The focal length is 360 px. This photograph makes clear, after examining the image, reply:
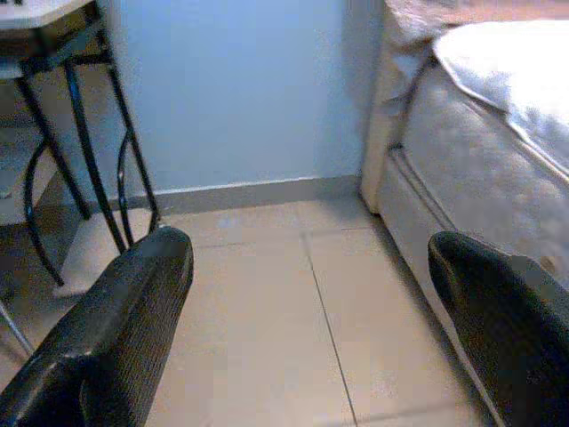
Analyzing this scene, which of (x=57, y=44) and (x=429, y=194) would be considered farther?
(x=429, y=194)

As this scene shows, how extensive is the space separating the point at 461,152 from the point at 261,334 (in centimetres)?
58.0

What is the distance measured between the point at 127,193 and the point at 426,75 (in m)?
0.869

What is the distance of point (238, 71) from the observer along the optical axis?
907 mm

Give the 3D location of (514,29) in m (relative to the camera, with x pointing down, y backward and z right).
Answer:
(-0.349, -0.698, 0.446)

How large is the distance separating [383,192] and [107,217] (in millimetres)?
708

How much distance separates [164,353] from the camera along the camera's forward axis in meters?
0.074

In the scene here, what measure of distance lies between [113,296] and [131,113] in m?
0.975

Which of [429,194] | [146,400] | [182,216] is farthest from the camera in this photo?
[182,216]

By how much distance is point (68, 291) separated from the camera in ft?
2.816

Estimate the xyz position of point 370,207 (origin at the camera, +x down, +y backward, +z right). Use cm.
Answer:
(-0.5, -110.4, 26.1)

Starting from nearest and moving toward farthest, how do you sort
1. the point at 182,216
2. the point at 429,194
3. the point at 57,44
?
the point at 57,44 < the point at 429,194 < the point at 182,216

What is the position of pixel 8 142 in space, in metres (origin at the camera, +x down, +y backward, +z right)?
(-0.162, -0.870, -0.671)

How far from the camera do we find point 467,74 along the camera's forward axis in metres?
0.663

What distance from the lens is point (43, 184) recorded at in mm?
844

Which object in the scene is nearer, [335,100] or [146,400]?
[146,400]

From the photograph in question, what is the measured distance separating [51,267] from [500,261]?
95.5cm

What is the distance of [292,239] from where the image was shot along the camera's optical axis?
1.046 metres

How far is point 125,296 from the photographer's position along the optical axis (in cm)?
6.1

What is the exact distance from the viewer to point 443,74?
720mm

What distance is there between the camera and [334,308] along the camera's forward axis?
880mm

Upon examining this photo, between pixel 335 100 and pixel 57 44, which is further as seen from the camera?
pixel 335 100
